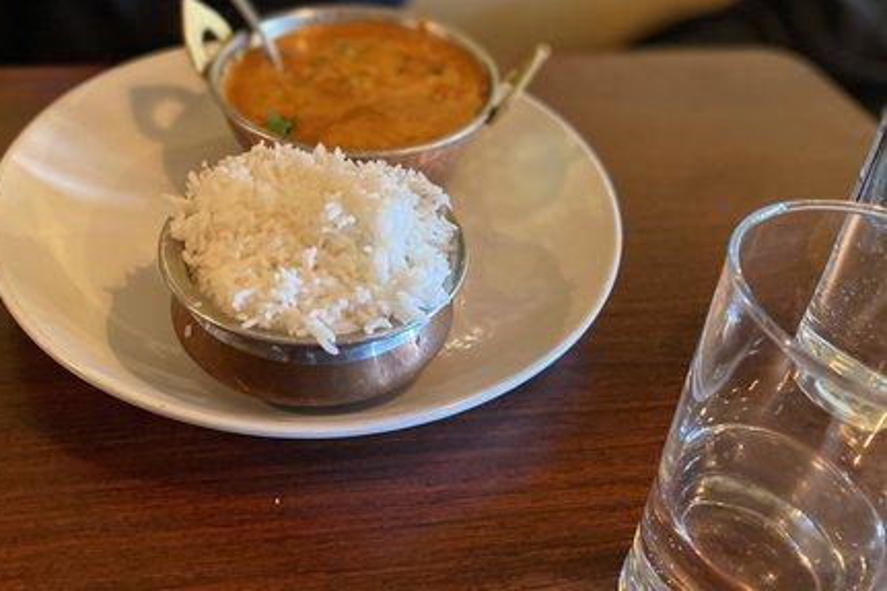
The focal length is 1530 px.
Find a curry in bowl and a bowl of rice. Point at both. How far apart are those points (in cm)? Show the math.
Curry in bowl: at (359, 85), depth: about 77.1 cm
Bowl of rice: at (311, 272), depth: about 57.7 cm
Difference in the image plane: about 8.5 cm
Depth difference = 77.1 - 57.7 = 19.4 cm
Straight-line distance = sqrt(difference in the image plane^2 + depth difference^2) = sqrt(8.5^2 + 19.4^2) = 21.2 cm
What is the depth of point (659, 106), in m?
0.851
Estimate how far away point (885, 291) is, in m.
0.593
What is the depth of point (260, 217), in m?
0.593
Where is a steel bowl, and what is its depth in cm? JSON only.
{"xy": [229, 46], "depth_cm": 77.1}
